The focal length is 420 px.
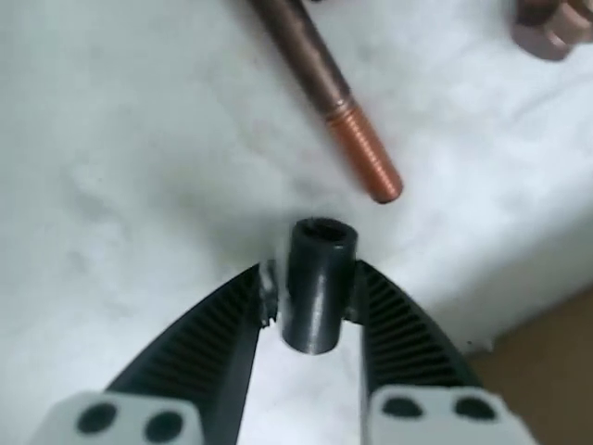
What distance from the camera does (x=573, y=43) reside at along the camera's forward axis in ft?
0.345

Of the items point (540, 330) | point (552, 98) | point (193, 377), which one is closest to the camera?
point (193, 377)

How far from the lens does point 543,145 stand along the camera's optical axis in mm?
124

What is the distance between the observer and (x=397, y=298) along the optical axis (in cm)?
11.1

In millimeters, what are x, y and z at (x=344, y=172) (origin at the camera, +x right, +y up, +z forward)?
(12, 15, 127)

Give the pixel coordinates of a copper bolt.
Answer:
(323, 88)

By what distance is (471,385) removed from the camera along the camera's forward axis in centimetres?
8.6

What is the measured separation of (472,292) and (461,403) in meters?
0.069

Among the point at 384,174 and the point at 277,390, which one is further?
the point at 277,390

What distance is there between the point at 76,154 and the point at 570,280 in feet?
0.528

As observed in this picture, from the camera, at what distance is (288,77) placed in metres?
0.116

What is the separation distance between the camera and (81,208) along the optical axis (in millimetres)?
127

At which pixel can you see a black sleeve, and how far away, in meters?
[318, 282], 0.119 meters

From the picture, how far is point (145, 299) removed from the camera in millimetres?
141

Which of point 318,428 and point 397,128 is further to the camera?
point 318,428

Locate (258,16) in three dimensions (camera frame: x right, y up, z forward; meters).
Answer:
(-0.012, 0.053, 0.107)

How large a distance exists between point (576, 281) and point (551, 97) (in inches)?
2.53

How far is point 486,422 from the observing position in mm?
76

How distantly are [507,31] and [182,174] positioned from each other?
98 mm
